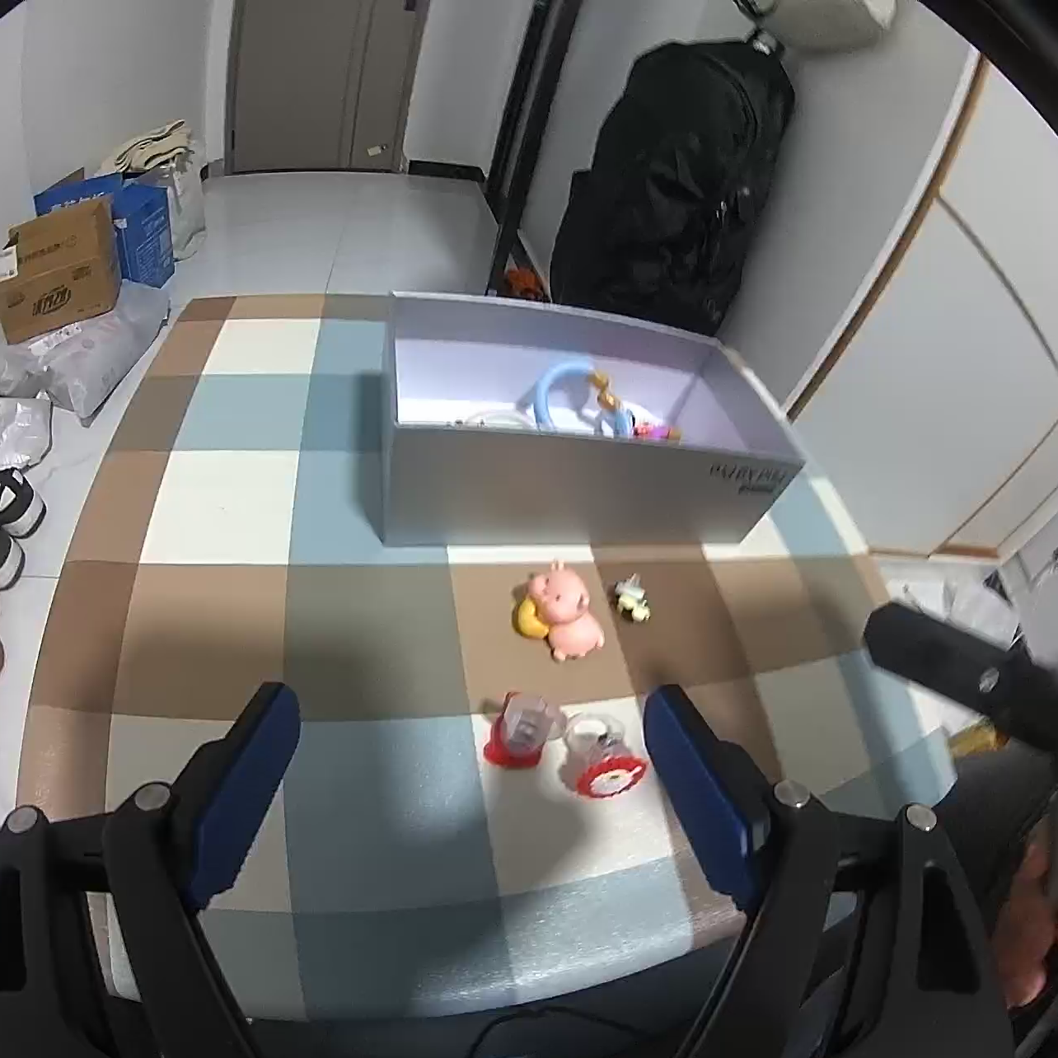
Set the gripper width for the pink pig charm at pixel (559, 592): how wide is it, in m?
Approx. 0.019 meters

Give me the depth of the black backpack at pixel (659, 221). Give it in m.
Approx. 0.408 meters

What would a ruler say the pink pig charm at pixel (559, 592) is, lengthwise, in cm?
Approx. 3.4 centimeters

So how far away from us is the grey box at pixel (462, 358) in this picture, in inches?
Approx. 9.3 inches

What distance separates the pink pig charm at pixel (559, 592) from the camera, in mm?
Approx. 177 millimeters

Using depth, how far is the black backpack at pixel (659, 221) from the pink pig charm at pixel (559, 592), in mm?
Approx. 459 millimeters

